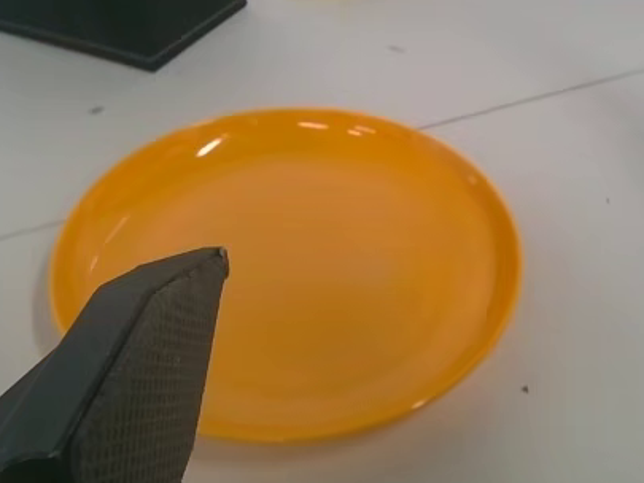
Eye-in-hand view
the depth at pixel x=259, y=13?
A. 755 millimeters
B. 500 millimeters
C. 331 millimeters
B
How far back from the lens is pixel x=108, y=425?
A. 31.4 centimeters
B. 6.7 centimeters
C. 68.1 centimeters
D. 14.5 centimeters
B
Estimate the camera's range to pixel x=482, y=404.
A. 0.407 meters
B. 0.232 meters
B
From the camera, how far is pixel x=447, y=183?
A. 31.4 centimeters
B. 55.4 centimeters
A
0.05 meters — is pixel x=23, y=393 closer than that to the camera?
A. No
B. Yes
A
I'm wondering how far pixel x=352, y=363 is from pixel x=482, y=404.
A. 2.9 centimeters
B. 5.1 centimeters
B
